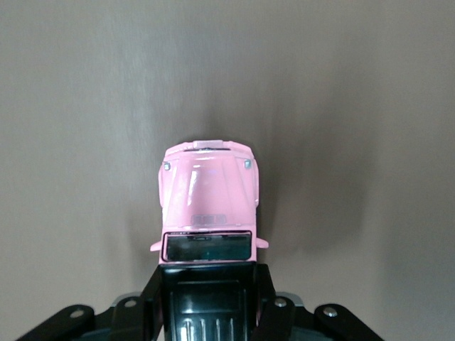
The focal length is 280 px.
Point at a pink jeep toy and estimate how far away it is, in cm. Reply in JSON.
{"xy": [207, 177], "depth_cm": 13.9}
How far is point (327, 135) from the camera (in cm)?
16.0
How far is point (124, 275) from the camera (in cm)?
16.7
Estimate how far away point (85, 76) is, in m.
0.147
